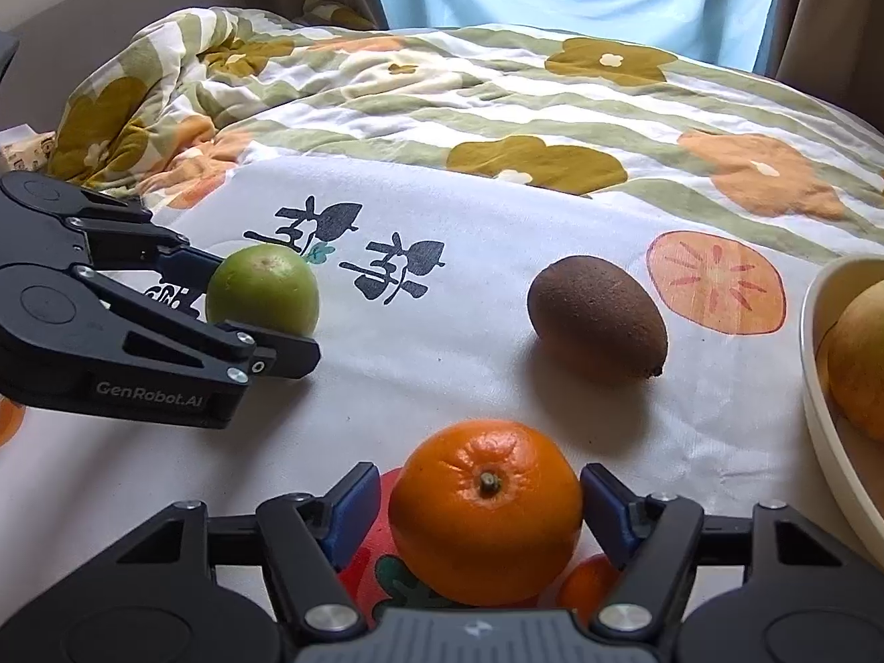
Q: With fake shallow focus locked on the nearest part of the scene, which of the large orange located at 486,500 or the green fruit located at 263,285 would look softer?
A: the green fruit
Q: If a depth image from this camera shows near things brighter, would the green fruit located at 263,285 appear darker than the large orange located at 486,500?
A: yes
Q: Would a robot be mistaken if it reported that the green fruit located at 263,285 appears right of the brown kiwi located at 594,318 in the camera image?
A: yes
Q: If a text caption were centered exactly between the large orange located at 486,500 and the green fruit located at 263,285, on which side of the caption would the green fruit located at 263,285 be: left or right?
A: left
